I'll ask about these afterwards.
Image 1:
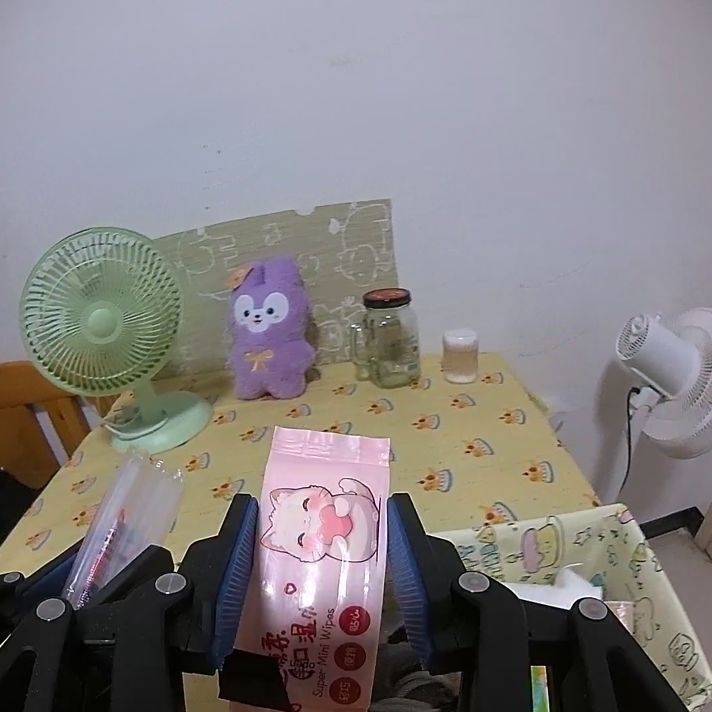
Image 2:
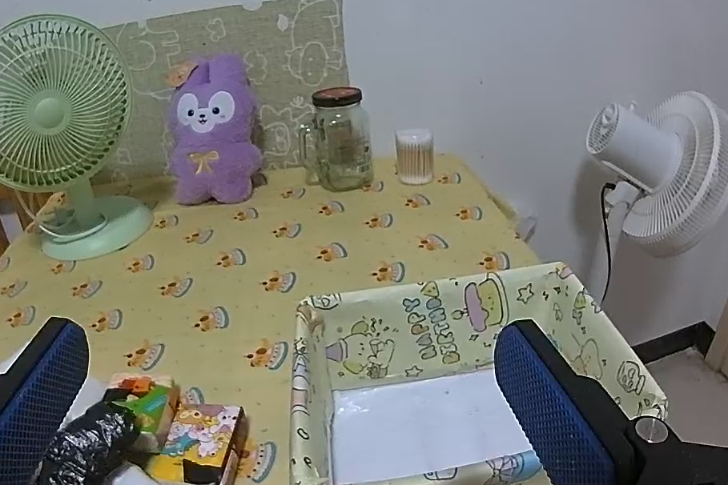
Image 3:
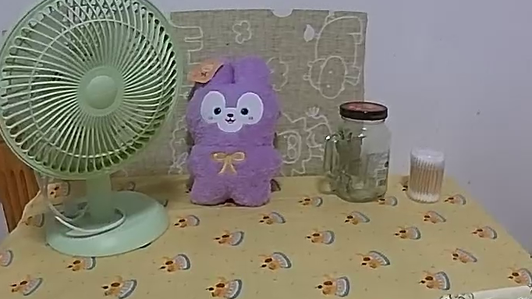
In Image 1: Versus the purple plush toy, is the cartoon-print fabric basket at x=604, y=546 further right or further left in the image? Right.
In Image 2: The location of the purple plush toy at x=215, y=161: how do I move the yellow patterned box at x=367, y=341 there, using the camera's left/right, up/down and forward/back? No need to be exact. 6 inches to the left; 6 inches up; 15 inches forward.
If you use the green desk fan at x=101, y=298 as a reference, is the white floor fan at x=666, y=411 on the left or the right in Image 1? Right.
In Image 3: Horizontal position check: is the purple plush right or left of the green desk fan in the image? Right.
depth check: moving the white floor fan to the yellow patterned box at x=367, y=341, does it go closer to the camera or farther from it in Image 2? Closer.
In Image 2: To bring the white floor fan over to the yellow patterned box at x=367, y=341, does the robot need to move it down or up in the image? Down.
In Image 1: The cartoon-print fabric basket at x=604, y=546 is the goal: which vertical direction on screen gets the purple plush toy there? Down.
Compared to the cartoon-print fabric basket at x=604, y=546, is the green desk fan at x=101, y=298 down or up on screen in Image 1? Up.
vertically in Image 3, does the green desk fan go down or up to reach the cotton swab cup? Down.
